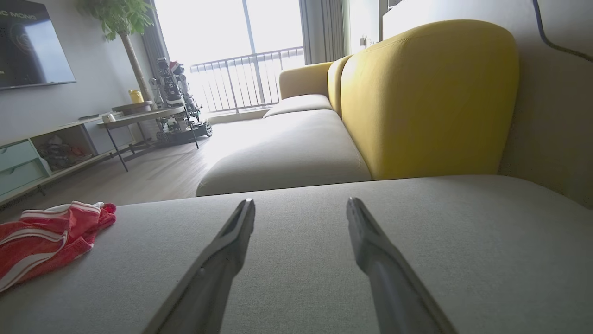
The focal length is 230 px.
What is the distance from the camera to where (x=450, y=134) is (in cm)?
54.3

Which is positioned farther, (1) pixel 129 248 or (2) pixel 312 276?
(1) pixel 129 248

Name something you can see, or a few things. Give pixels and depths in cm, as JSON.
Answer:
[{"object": "garment", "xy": [41, 236], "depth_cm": 37.5}]

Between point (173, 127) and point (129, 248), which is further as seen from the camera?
point (173, 127)

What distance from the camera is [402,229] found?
0.331 m

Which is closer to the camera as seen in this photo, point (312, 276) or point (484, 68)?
point (312, 276)

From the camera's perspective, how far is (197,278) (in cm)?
6.7

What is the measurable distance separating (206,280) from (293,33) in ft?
12.494

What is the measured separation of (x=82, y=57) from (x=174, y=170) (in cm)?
181.3

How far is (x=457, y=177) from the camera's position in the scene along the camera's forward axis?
477 mm

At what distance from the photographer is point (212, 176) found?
2.488 feet

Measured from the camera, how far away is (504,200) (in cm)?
37.1

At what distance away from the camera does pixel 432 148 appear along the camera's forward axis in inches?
22.20

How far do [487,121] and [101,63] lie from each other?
11.800 feet

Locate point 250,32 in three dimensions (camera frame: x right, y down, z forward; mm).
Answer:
(-673, -1963, 3351)

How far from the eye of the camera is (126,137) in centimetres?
260.3

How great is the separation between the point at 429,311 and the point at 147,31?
4.269 metres

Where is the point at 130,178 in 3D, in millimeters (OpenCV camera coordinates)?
(-1419, 105, 1944)
